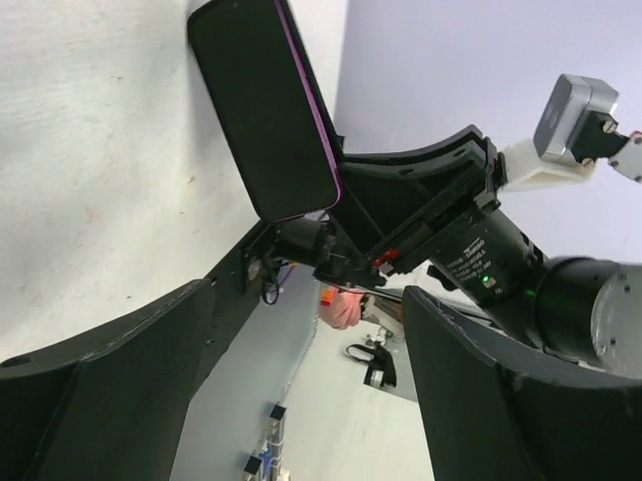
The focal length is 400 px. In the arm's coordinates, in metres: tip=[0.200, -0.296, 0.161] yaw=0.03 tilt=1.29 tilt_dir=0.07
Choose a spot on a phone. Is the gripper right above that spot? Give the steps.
Phone: pixel (246, 44)
Spot straight below the gripper: (5, 214)
Error right in the picture ~ 0.159 m
Error up in the picture ~ 0.020 m
Picture right, in the arm's axes = (cos(yaw), sin(yaw)) = (cos(0.03), sin(0.03)) = (1.000, 0.030)
Picture up, in the arm's axes = (-sin(yaw), cos(yaw)) = (-0.030, 1.000)
Move = error right * picture right + error up * picture up = 0.159 * (1.000, 0.030) + 0.020 * (-0.030, 1.000) = (0.158, 0.025) m
Target = tip + move = (0.200, -0.296) + (0.158, 0.025) = (0.358, -0.271) m
Length of the move = sqrt(0.158**2 + 0.025**2) = 0.160 m
Lined up (within 0.02 m)? 0.160 >= 0.02, so no
